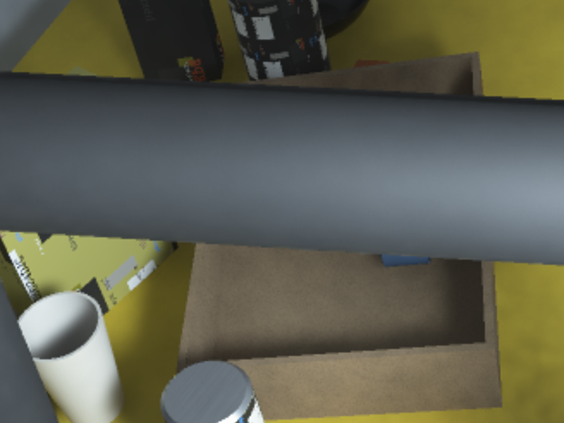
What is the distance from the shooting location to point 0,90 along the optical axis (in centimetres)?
54.1

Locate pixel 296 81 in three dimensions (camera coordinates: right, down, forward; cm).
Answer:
(1.4, -13.1, 132.1)

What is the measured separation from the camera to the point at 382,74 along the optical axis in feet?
4.293

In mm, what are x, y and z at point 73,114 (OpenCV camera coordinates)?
(-87, -41, 533)

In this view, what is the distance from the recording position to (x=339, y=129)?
0.533 m

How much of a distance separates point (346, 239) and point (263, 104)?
67 millimetres

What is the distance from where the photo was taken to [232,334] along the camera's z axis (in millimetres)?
1181

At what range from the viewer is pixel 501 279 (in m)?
1.171

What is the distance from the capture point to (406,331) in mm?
1144

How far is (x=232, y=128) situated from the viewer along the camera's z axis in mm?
532

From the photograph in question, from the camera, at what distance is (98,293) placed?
1218mm

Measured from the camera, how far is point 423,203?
1.743 feet

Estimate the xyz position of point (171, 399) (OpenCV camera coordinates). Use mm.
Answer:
(-86, 147, 998)
